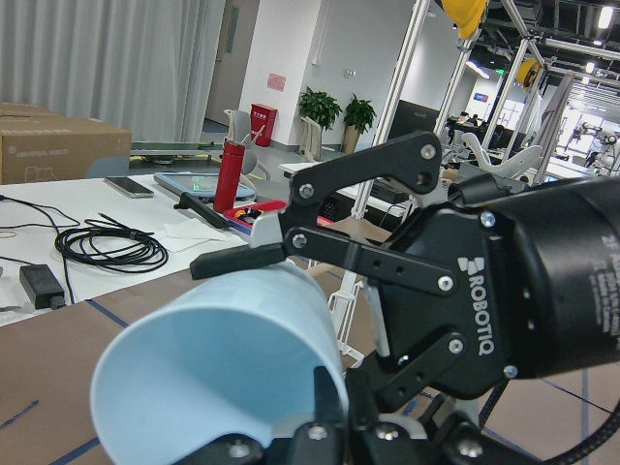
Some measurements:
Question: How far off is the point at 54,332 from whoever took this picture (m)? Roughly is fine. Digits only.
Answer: 0.60

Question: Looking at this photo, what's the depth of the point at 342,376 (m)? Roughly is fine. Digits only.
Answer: 0.14

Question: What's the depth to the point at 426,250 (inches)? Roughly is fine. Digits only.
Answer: 7

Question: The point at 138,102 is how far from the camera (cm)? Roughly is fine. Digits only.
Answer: 400

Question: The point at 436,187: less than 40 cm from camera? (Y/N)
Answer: Y

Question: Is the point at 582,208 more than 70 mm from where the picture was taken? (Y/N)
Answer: Y

